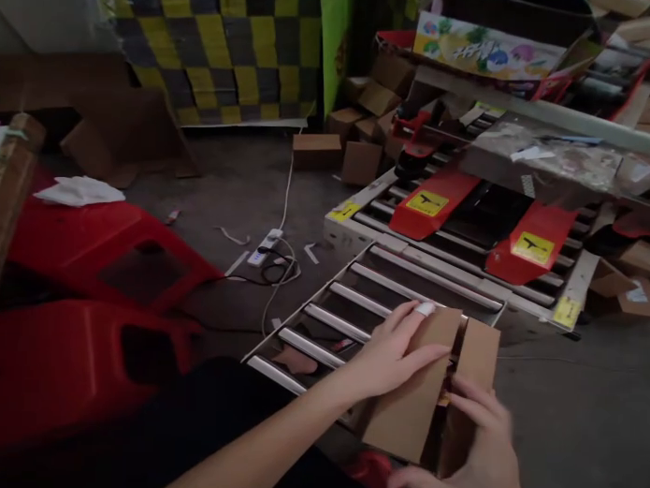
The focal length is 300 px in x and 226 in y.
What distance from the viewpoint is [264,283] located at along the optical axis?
112.0 cm

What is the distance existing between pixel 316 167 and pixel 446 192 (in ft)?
3.266

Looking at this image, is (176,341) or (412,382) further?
(176,341)

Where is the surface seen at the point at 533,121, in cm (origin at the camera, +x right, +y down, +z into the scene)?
(31.7, -24.5, 45.6)

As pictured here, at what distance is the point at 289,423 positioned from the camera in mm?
234

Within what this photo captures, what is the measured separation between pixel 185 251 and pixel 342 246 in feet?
1.652

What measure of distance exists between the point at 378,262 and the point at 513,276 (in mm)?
266

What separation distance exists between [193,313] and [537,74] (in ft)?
3.818

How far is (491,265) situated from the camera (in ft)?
1.683

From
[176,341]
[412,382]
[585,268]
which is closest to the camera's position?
[412,382]

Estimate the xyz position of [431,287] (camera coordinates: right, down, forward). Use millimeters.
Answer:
(226, 121, 599)

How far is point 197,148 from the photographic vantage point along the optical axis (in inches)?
60.10

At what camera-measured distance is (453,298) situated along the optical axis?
58.1cm

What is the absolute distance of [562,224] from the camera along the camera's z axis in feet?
1.622

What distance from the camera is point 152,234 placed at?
0.777 metres

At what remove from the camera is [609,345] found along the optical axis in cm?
94.7

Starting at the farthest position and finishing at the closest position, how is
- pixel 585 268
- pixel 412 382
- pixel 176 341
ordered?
1. pixel 176 341
2. pixel 585 268
3. pixel 412 382

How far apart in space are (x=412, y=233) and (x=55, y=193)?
78.0cm

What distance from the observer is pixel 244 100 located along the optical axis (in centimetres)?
149.7

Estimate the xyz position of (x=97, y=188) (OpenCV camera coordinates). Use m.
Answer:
(-0.535, -0.168, 0.778)

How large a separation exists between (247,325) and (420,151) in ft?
2.809
